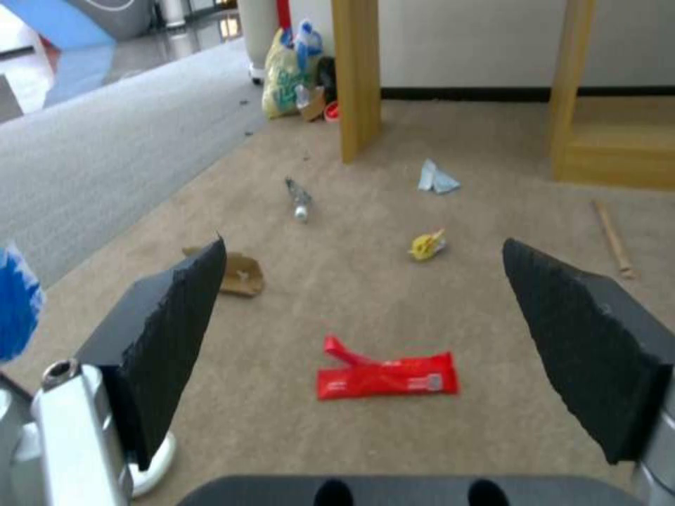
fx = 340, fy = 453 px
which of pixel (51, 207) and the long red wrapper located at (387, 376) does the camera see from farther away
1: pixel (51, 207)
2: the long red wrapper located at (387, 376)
1: pixel (51, 207)
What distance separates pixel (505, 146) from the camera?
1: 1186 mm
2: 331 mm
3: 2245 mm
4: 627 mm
1: 1186 mm
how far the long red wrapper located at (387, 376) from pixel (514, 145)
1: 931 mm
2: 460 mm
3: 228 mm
1: 931 mm
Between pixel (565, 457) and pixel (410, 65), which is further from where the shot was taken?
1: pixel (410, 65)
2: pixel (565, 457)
1: pixel (410, 65)
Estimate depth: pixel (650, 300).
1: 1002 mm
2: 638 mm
2: 638 mm
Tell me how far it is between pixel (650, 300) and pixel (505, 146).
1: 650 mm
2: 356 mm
1: 650 mm
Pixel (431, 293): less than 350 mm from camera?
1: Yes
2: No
2: No
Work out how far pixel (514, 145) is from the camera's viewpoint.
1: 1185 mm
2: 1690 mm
1: 1185 mm
